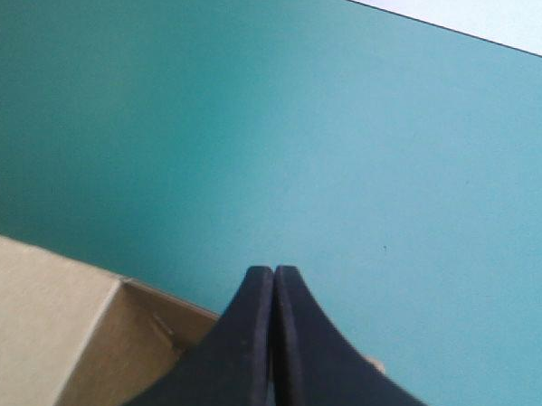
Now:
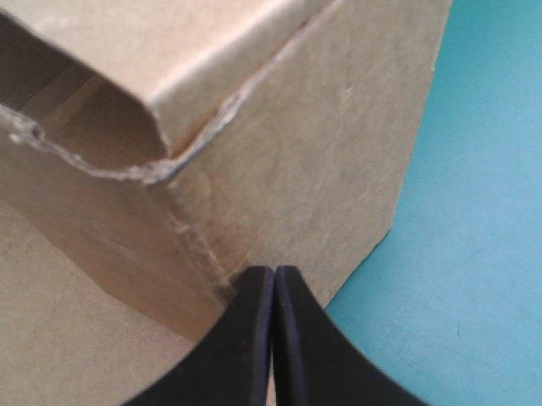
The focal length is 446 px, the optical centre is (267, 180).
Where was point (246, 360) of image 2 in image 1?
on the gripper
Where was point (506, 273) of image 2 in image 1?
hidden
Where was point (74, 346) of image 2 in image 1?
out of view
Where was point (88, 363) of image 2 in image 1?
out of view
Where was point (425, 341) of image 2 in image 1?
out of view
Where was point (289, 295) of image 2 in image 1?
on the gripper
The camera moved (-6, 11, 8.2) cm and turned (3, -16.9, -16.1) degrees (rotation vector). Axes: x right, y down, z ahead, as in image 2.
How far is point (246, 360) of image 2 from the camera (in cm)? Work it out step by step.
Same point in image 1: it moves with the camera, so can't triangulate
Depth by eye ~ 7.5 cm
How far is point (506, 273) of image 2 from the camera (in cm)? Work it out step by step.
Same point in image 1: hidden, so can't triangulate
Depth by eye ~ 23.1 cm
